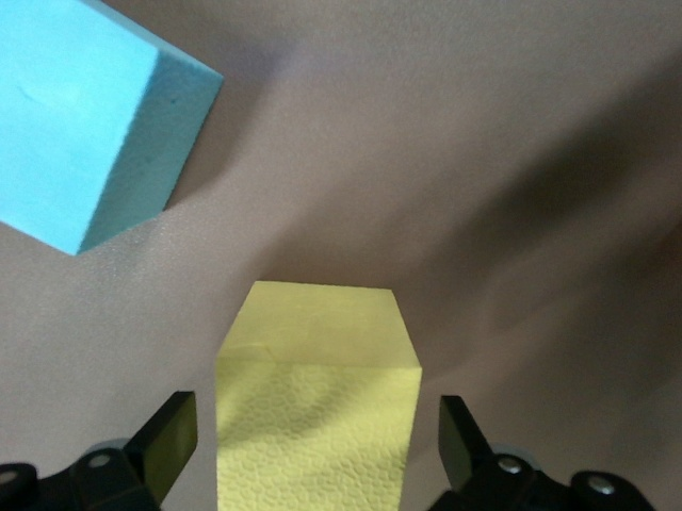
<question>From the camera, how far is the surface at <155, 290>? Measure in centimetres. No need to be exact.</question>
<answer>18 cm.</answer>
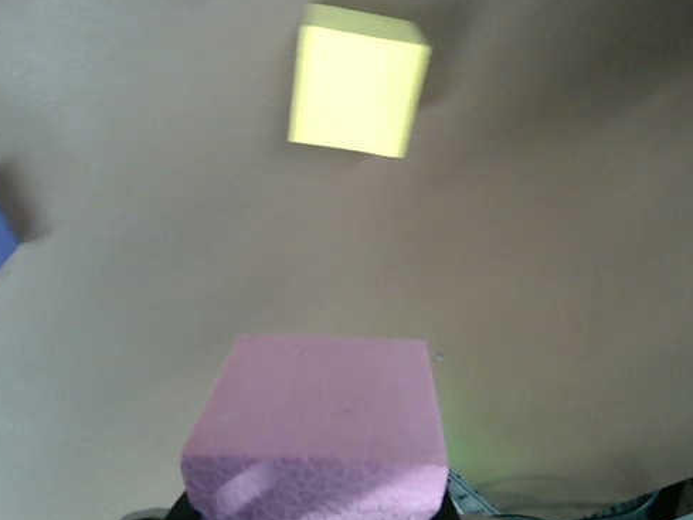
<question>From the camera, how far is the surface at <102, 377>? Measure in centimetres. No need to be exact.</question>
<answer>49 cm.</answer>
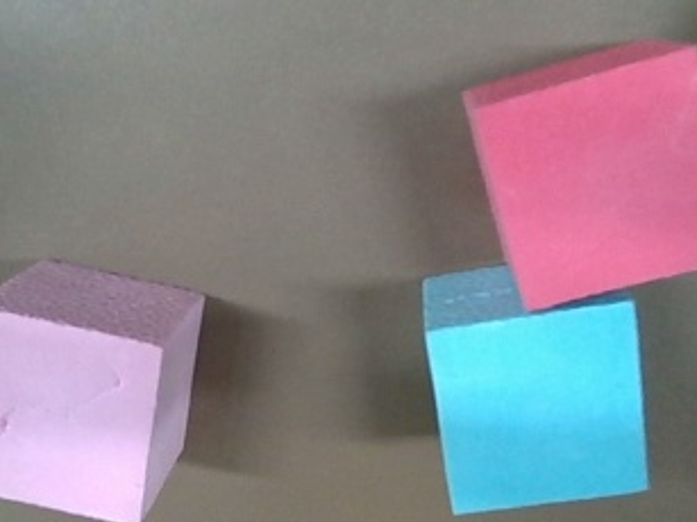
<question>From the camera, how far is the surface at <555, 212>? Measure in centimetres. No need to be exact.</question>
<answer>24 cm.</answer>
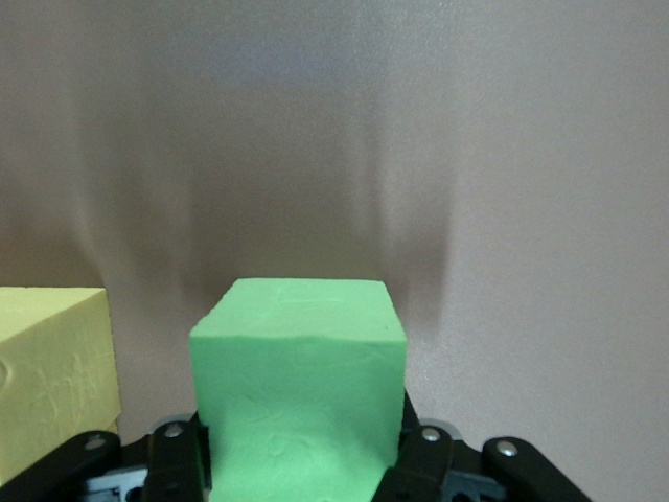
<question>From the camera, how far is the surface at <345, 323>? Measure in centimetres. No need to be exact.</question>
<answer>12 cm.</answer>
